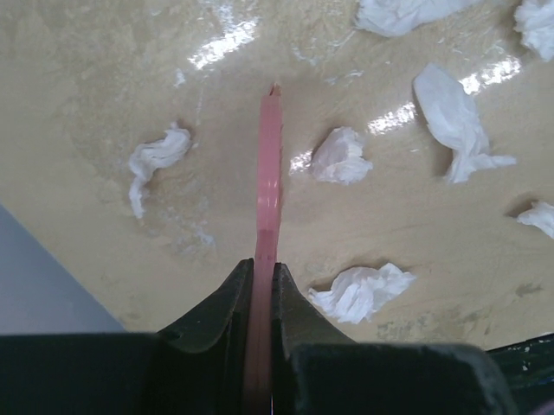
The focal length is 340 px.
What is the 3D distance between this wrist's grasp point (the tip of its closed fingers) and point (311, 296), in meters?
0.195

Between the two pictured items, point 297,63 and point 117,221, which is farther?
point 117,221

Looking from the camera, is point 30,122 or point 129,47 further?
point 30,122

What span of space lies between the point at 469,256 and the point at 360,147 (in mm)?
152

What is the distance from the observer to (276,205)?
149 mm

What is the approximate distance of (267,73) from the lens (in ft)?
0.790

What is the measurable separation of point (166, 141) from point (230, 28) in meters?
0.093

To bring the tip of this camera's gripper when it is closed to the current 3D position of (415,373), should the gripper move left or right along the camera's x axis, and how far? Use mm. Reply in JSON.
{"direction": "right", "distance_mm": 21}

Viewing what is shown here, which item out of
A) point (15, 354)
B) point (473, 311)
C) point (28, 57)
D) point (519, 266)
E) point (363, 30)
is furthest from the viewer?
point (473, 311)

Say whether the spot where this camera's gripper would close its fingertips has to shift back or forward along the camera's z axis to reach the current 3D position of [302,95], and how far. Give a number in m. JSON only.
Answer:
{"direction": "forward", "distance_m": 0.098}

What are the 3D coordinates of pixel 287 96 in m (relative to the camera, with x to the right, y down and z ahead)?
(0.004, -0.084, 0.248)

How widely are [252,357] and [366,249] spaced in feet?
0.741

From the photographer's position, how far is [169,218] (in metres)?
0.305

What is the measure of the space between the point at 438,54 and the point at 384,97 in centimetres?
4.3

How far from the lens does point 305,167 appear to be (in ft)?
0.897

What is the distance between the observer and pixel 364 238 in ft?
0.992

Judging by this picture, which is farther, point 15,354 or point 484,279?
point 484,279

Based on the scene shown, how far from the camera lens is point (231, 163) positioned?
0.276 m

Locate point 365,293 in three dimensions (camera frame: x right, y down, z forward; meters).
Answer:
(0.075, 0.075, 0.303)

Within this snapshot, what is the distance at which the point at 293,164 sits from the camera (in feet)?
0.896

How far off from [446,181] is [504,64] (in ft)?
0.295

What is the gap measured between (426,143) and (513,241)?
12.7cm

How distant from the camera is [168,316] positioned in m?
0.367

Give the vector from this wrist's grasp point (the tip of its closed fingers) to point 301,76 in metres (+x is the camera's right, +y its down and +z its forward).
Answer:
(0.022, -0.120, 0.092)

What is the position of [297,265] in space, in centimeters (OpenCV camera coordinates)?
(1.4, 5.3, 32.1)

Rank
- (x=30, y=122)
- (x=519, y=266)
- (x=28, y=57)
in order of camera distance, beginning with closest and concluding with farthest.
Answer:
(x=28, y=57)
(x=30, y=122)
(x=519, y=266)

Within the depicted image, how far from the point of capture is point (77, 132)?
0.889 feet
